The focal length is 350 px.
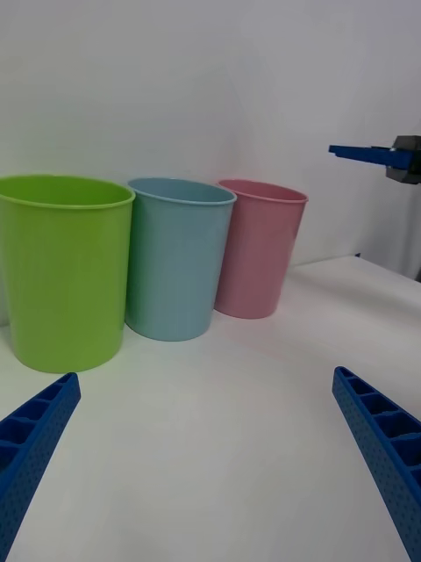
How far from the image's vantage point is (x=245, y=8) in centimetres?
54.9

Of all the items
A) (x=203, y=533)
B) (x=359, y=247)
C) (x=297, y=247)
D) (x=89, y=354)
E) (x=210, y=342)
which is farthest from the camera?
(x=359, y=247)

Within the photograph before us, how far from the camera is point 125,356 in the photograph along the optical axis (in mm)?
490

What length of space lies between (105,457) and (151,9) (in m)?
0.567

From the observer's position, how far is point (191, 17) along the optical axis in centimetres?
50.5

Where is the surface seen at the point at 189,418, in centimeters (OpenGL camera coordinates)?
(-2.3, -15.9, -40.3)

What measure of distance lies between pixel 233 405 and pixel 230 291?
8.96 inches

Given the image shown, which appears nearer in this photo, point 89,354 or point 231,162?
point 89,354

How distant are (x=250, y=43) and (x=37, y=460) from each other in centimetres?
67.1

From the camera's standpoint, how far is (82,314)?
416 millimetres

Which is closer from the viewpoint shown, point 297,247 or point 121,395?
point 121,395

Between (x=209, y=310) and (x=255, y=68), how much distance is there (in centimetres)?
43.5

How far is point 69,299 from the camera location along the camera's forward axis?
401 mm

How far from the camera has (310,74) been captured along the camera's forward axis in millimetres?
685

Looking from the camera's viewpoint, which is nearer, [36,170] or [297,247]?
[36,170]

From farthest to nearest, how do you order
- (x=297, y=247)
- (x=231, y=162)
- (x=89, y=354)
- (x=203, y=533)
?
1. (x=297, y=247)
2. (x=231, y=162)
3. (x=89, y=354)
4. (x=203, y=533)

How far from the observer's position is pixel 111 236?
0.398 metres

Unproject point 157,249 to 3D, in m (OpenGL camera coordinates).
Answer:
(-0.071, 0.045, -0.471)

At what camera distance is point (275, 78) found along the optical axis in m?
0.641

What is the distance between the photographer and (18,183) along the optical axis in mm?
438

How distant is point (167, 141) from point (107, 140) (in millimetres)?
100

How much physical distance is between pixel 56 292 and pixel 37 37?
311 mm

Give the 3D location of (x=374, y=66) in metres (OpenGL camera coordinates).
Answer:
(0.383, 0.500, -0.788)
